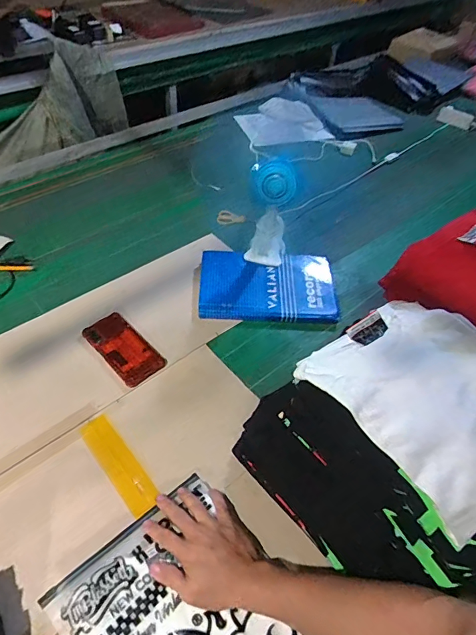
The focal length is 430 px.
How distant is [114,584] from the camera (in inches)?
21.27

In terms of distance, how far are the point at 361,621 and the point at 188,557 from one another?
0.218 meters

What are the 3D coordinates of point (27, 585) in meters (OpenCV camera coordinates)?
(-0.272, 0.346, 0.549)

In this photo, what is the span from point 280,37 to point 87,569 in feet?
6.563

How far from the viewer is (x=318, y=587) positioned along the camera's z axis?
0.484 meters

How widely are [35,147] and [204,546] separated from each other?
1623 millimetres

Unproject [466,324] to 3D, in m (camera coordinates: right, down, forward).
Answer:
(0.291, 0.009, 0.546)

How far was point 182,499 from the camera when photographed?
614 millimetres

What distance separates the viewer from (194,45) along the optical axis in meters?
2.021

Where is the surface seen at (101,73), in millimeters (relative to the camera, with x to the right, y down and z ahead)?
(-547, -981, 1683)

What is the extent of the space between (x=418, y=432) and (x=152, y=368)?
46.0cm

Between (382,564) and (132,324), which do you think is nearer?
(382,564)

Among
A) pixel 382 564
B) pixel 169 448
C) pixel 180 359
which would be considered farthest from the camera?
pixel 180 359

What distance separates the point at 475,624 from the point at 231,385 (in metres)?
0.463

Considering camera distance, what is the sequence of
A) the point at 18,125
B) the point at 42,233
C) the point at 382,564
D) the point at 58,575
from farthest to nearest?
the point at 18,125 > the point at 42,233 > the point at 58,575 > the point at 382,564

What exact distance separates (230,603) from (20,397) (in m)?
0.471

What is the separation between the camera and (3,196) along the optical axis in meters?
1.070

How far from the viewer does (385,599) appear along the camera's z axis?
43.8 centimetres

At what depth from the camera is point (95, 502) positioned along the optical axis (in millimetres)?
622

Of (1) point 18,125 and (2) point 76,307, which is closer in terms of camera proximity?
(2) point 76,307

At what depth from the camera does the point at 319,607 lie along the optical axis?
0.469 meters

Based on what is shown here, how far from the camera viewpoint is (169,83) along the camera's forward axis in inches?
76.18

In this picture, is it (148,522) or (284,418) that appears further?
(148,522)
